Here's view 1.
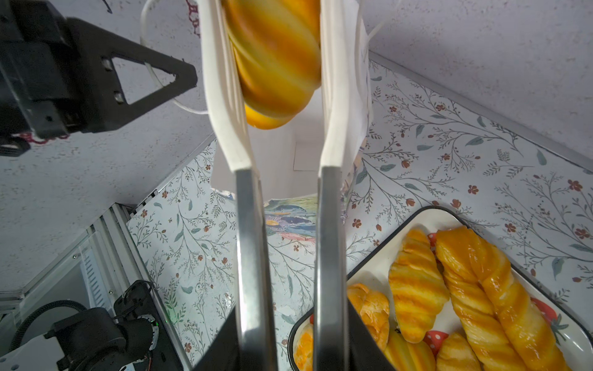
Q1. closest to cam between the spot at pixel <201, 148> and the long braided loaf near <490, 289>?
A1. The long braided loaf near <490, 289>.

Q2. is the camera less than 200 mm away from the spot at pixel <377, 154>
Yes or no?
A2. No.

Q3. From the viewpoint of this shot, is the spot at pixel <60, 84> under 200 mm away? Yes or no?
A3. Yes.

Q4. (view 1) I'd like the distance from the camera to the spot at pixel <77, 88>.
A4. Roughly 137 mm.

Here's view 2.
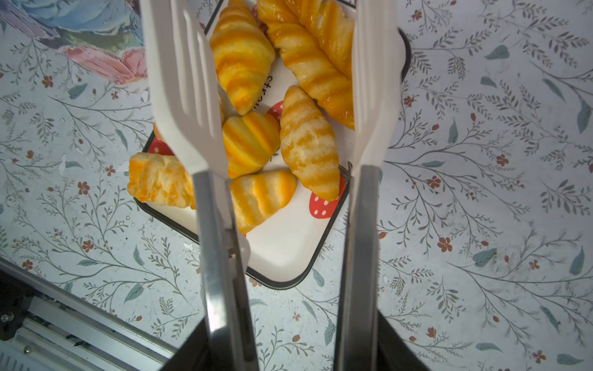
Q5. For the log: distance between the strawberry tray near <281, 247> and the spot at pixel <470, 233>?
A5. Roughly 243 mm.

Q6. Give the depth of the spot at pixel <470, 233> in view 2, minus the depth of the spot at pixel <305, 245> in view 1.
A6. -134 mm.

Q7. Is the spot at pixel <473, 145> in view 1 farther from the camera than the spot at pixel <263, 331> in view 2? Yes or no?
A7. Yes.

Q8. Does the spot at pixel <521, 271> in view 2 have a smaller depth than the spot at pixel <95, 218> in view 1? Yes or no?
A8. Yes.

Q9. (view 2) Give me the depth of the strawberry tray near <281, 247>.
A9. Roughly 274 mm.

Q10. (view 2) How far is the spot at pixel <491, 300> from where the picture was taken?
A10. Roughly 260 mm.

